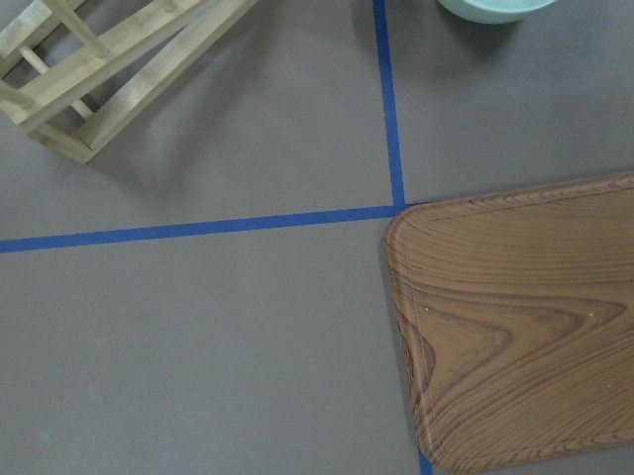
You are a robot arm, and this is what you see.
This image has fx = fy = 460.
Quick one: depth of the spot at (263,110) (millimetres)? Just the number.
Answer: 390
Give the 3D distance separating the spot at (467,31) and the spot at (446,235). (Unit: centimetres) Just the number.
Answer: 17.9
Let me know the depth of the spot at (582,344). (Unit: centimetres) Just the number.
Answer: 37.2
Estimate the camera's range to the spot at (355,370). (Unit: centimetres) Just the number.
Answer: 37.9
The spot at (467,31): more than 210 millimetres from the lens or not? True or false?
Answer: True
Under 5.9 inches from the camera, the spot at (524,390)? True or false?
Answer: False
